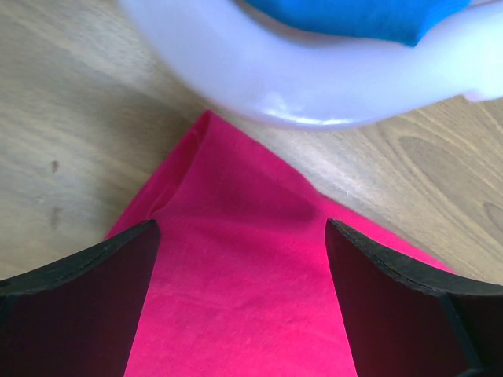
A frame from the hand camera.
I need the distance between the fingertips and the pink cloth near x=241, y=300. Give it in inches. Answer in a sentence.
The pink cloth near x=241, y=300 sits 2.2 inches from the gripper's fingertips.
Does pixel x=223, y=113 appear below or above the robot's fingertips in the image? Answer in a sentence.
Pixel x=223, y=113 appears above the robot's fingertips in the image.
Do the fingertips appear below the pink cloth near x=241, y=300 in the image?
No.
